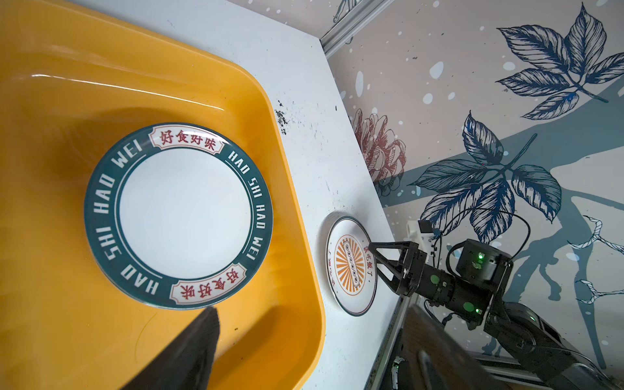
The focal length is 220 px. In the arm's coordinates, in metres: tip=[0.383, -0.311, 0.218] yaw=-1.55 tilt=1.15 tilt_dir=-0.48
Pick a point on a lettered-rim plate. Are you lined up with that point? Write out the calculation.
Lettered-rim plate: at (161, 290)
Where the gripper would land if lowered straight down: (180, 311)
Gap right in the picture ≈ -0.018 m
Gap up in the picture ≈ 0.015 m
Picture right, in the arm's axes = (cos(yaw), sin(yaw)) = (cos(-1.55), sin(-1.55)) = (0.021, -1.000)
Picture up, in the arm's axes = (-sin(yaw), cos(yaw)) = (1.000, 0.021)
Move = gap right × picture right + gap up × picture up = -0.018 × (0.021, -1.000) + 0.015 × (1.000, 0.021) = (0.015, 0.018) m
New position = tip + move = (0.383, -0.311) + (0.015, 0.018) = (0.398, -0.293) m
Distance to move = √(0.015² + 0.018²) = 0.023 m
Lined up (within 0.02 m)? 0.023 ≥ 0.02, so no
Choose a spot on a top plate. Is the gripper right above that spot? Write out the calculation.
Top plate: at (178, 220)
Where the gripper would land if lowered straight down: (180, 311)
Gap right in the picture ≈ -0.015 m
Gap up in the picture ≈ 0.078 m
Picture right, in the arm's axes = (cos(yaw), sin(yaw)) = (cos(-1.55), sin(-1.55)) = (0.021, -1.000)
Picture up, in the arm's axes = (-sin(yaw), cos(yaw)) = (1.000, 0.021)
Move = gap right × picture right + gap up × picture up = -0.015 × (0.021, -1.000) + 0.078 × (1.000, 0.021) = (0.078, 0.017) m
New position = tip + move = (0.383, -0.311) + (0.078, 0.017) = (0.461, -0.294) m
Distance to move = √(0.078² + 0.017²) = 0.080 m
Lined up (within 0.02 m)? 0.080 ≥ 0.02, so no
